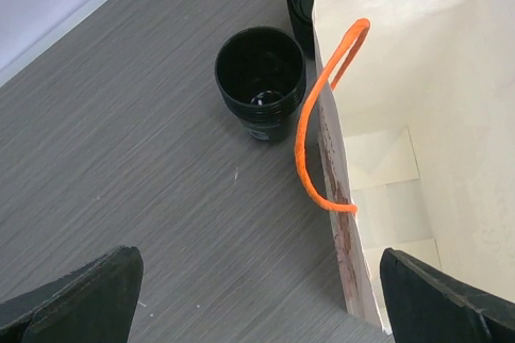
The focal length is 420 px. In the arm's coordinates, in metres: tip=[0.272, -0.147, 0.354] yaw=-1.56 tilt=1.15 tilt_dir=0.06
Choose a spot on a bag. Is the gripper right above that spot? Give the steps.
Bag: at (444, 151)
Where the gripper would land: (294, 299)
Gap right in the picture ≈ 0.147 m
Gap up in the picture ≈ 0.129 m
Picture right, in the arm's axes = (cos(yaw), sin(yaw)) = (cos(-1.56), sin(-1.56)) = (0.011, -1.000)
Picture up, in the arm's axes = (-sin(yaw), cos(yaw)) = (1.000, 0.011)
Move = gap right * picture right + gap up * picture up = 0.147 * (0.011, -1.000) + 0.129 * (1.000, 0.011) = (0.131, -0.146) m
Goal = tip + move = (0.272, -0.147) + (0.131, -0.146) = (0.403, -0.293) m
Length of the move = sqrt(0.131^2 + (-0.146)^2) = 0.196 m
Lined up (within 0.02 m)? 0.196 >= 0.02, so no
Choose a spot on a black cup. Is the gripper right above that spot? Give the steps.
Black cup: at (260, 63)
Where the gripper would land: (294, 299)
Gap right in the picture ≈ -0.028 m
Gap up in the picture ≈ 0.245 m
Picture right, in the arm's axes = (cos(yaw), sin(yaw)) = (cos(-1.56), sin(-1.56)) = (0.011, -1.000)
Picture up, in the arm's axes = (-sin(yaw), cos(yaw)) = (1.000, 0.011)
Move = gap right * picture right + gap up * picture up = -0.028 * (0.011, -1.000) + 0.245 * (1.000, 0.011) = (0.245, 0.031) m
Goal = tip + move = (0.272, -0.147) + (0.245, 0.031) = (0.517, -0.116) m
Length of the move = sqrt(0.245^2 + 0.031^2) = 0.247 m
Lined up (within 0.02 m)? 0.247 >= 0.02, so no
